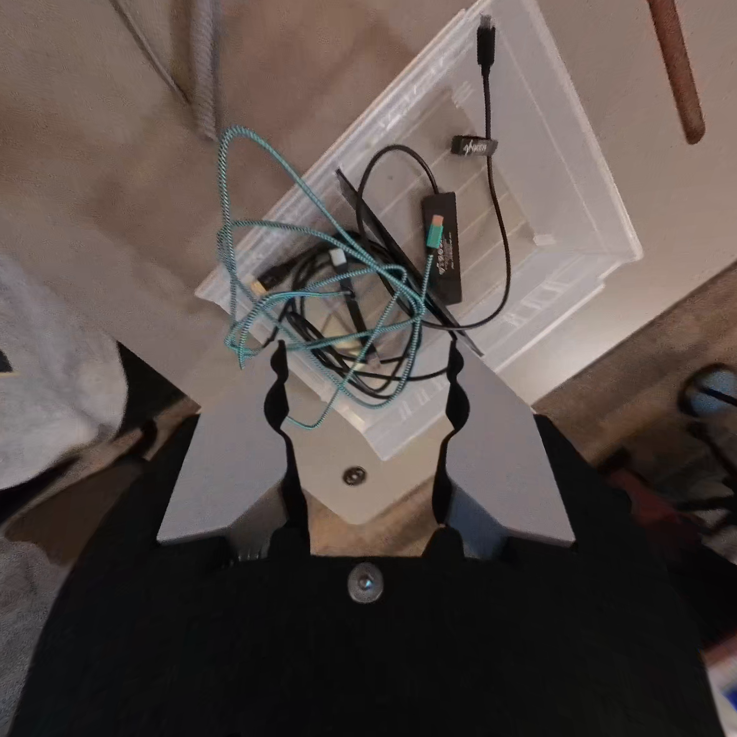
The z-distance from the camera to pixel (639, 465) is fifty-eight inches.
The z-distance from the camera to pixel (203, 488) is three inches.
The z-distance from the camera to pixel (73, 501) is sixteen inches.
